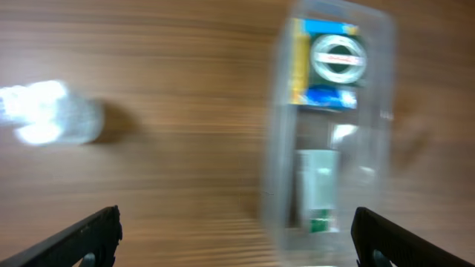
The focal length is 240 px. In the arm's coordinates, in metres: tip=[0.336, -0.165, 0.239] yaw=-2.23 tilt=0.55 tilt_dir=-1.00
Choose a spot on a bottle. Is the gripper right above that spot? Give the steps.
Bottle: pixel (53, 117)
Going straight down, the gripper lands at: (200, 168)
Offset right in the picture ≈ -0.141 m
Offset up in the picture ≈ 0.055 m
Picture right, in the arm's axes = (cos(yaw), sin(yaw)) = (cos(-2.23), sin(-2.23)) = (-0.612, -0.790)
Picture up, in the arm's axes = (-sin(yaw), cos(yaw)) = (0.790, -0.612)
Move = offset right × picture right + offset up × picture up = -0.141 × (-0.612, -0.790) + 0.055 × (0.790, -0.612) = (0.130, 0.078) m
Target = tip + move = (0.336, -0.165) + (0.130, 0.078) = (0.466, -0.087) m
Distance to move = √(0.130² + 0.078²) = 0.152 m
Lined up (within 0.02 m)? 0.152 ≥ 0.02, so no
